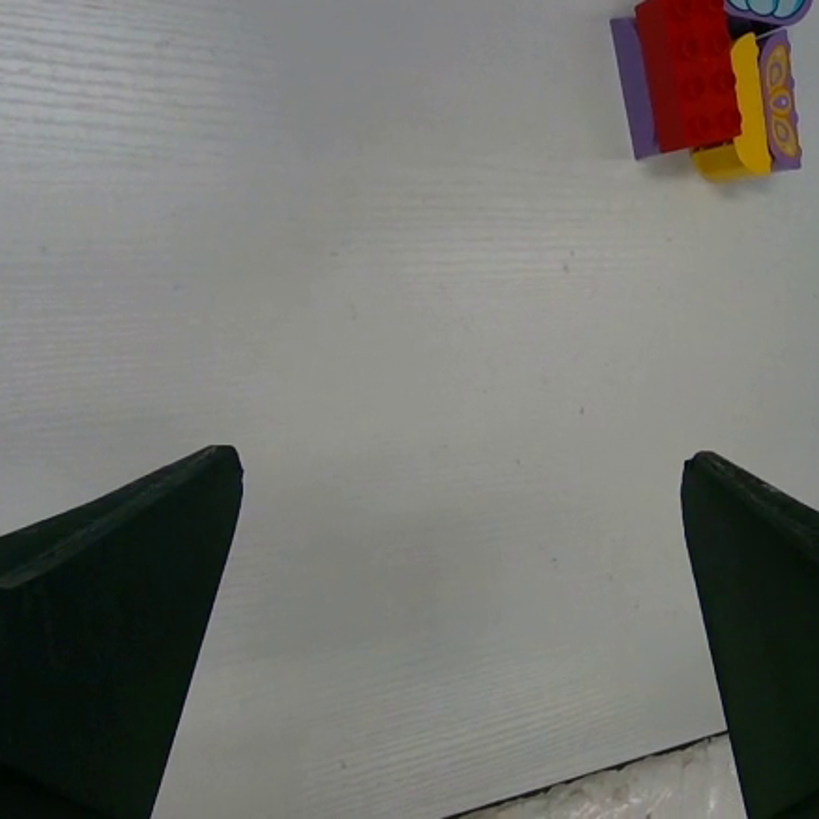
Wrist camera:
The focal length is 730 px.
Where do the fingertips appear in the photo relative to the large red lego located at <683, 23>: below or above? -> Below
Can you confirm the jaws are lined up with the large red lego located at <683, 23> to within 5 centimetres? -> No
